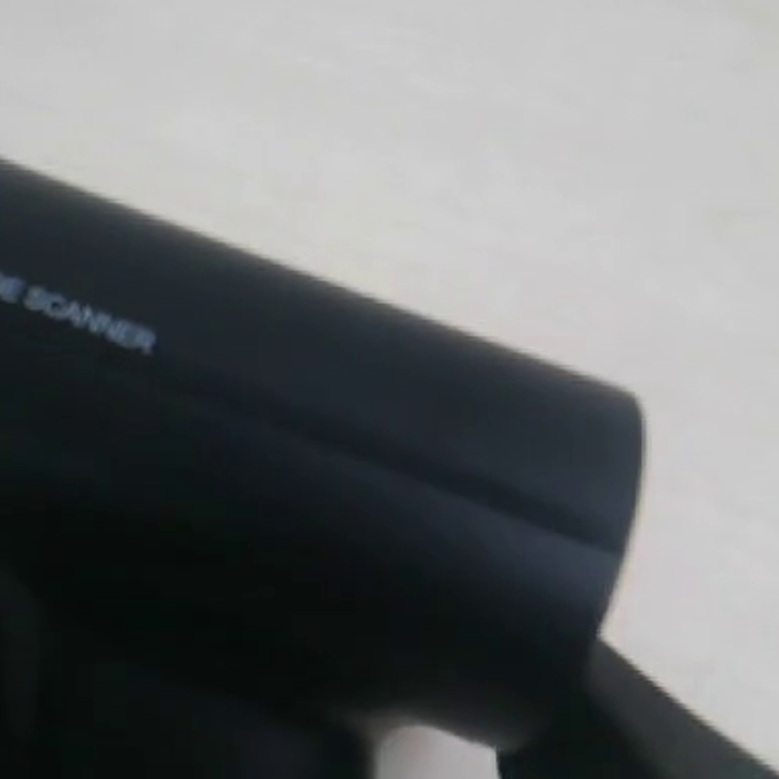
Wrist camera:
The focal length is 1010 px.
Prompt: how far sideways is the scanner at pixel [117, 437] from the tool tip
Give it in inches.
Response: 0.5 inches to the left

